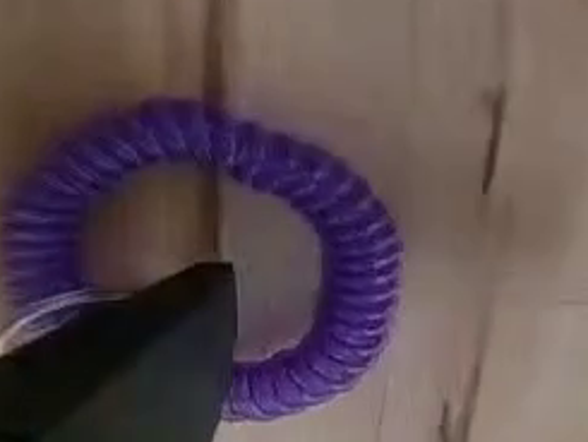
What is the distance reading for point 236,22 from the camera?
0.097m

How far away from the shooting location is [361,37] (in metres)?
0.096

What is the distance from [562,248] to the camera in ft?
0.347

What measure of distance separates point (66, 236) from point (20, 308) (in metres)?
0.012

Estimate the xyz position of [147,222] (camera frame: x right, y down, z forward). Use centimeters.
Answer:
(-1.9, 0.0, 10.7)

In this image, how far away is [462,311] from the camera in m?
0.110

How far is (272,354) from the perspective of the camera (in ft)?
0.366

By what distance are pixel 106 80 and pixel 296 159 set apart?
0.025 metres

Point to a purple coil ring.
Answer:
(361, 267)

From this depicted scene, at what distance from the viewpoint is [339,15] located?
95mm

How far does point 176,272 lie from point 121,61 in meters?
0.029

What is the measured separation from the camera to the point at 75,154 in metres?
0.101

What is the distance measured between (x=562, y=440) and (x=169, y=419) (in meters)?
0.063

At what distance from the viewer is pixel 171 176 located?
0.342ft

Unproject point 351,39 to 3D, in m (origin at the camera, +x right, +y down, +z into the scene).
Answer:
(0.007, -0.022, 0.097)
